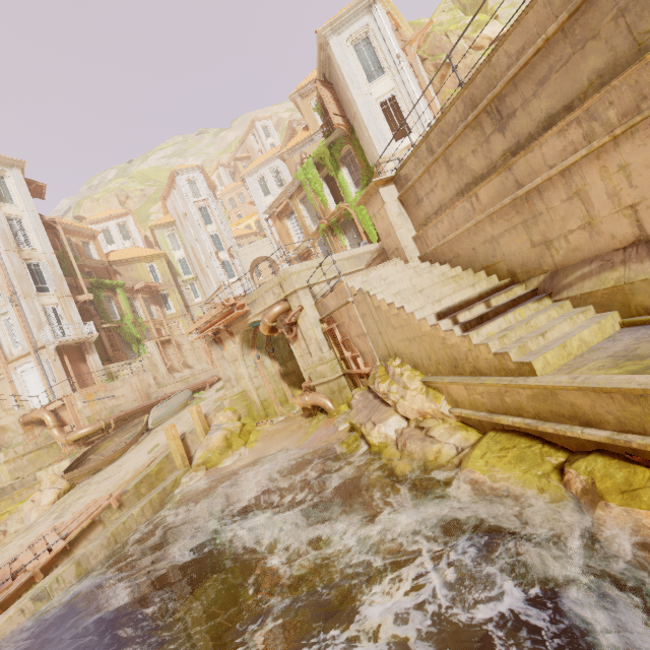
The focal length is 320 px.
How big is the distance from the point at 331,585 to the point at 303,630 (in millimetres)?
674

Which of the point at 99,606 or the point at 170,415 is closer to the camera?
the point at 99,606

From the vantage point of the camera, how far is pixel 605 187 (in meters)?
5.61

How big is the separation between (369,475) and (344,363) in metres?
5.66

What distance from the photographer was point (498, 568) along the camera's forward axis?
4512mm

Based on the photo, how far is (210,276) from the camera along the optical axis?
43406mm

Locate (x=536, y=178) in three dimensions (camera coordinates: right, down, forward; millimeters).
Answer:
(4278, -2965, 6566)

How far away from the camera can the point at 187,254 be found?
45.9m

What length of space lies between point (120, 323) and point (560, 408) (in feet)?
121

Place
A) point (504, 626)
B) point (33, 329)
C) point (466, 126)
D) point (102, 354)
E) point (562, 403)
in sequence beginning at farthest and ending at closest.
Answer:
point (102, 354)
point (33, 329)
point (466, 126)
point (562, 403)
point (504, 626)

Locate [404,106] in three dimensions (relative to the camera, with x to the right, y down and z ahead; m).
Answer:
(4.53, -12.45, 18.48)

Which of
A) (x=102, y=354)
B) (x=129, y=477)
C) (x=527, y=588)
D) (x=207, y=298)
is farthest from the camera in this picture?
(x=207, y=298)

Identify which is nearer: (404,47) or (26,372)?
(404,47)

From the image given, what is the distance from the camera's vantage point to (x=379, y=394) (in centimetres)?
948

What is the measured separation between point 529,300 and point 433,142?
16.3ft

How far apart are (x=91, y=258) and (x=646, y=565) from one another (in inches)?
1808

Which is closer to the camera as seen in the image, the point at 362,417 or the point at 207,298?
the point at 362,417

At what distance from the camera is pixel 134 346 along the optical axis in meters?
33.4

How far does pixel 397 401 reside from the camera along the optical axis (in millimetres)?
8648

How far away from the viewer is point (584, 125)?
555 cm

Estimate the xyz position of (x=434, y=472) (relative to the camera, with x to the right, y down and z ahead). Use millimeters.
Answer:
(2193, 2968, 6527)

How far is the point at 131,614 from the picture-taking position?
748cm

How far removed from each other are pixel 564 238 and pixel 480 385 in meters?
3.46
